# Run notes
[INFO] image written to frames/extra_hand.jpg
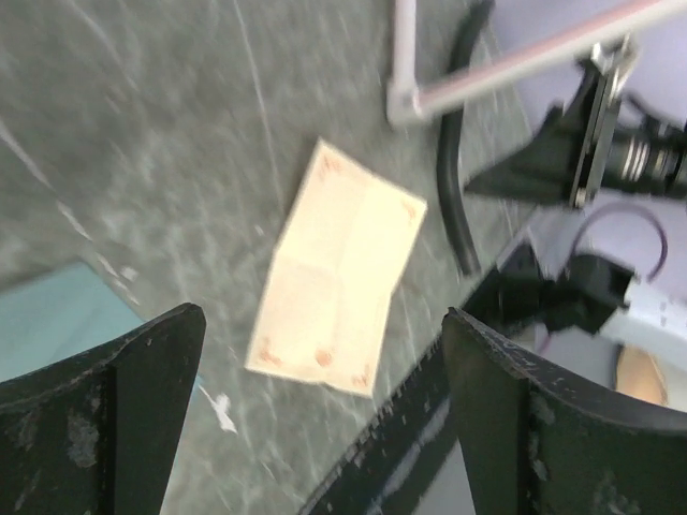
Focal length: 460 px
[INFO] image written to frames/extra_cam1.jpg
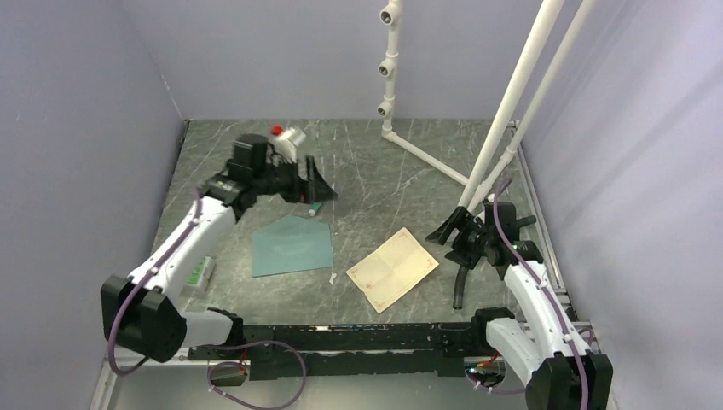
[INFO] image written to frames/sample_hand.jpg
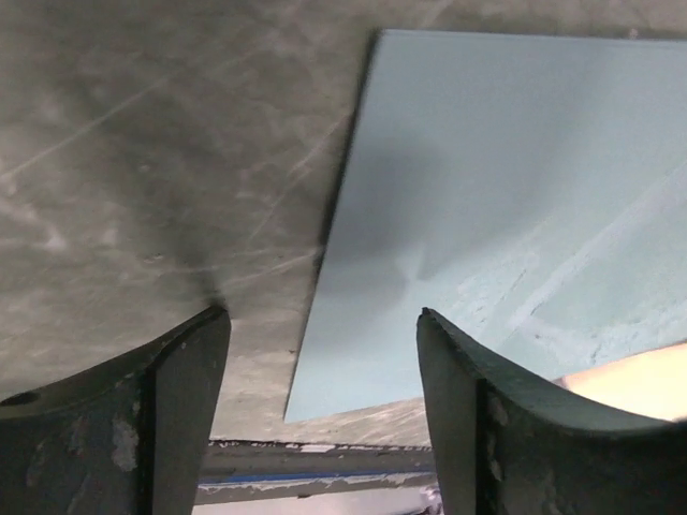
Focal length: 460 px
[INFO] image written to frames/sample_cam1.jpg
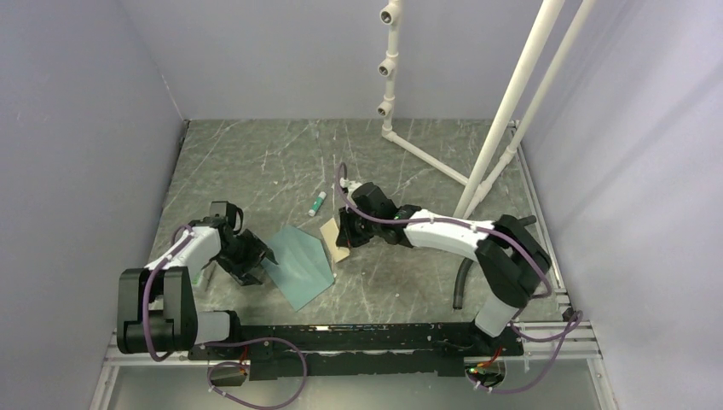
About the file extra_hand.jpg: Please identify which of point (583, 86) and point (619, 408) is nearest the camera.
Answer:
point (619, 408)
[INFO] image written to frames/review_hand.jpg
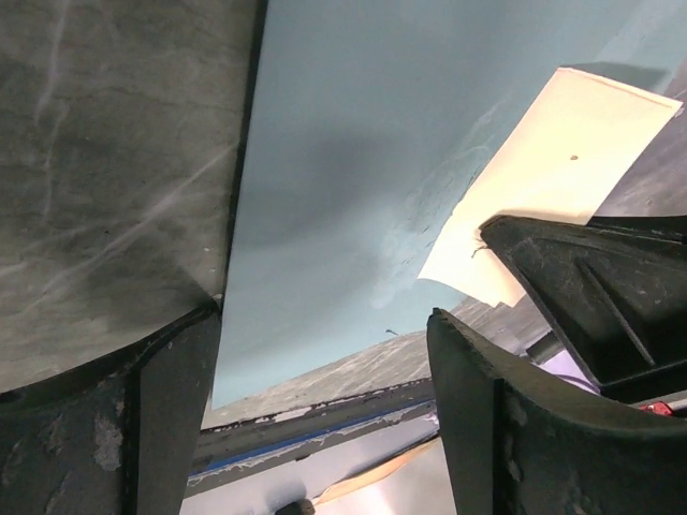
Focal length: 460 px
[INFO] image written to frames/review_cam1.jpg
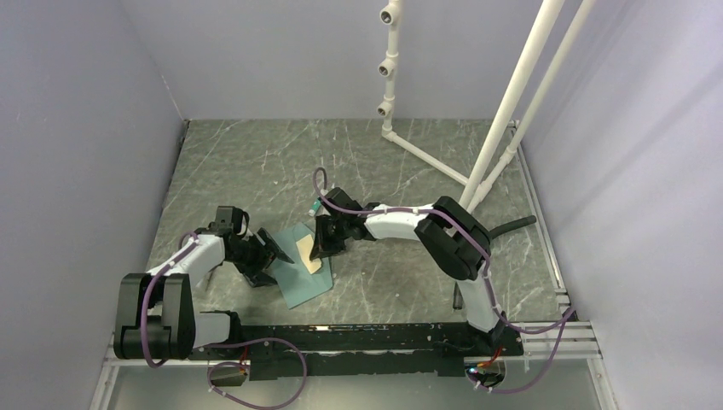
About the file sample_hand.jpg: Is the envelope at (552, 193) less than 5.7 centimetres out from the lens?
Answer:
no
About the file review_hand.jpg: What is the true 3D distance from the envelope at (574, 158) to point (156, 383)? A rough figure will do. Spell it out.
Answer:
fifteen centimetres
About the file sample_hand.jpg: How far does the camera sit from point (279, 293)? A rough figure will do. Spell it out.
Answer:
fifteen centimetres
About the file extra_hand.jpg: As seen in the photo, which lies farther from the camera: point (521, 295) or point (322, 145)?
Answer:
point (521, 295)
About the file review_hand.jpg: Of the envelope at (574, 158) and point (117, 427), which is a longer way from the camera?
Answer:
the envelope at (574, 158)
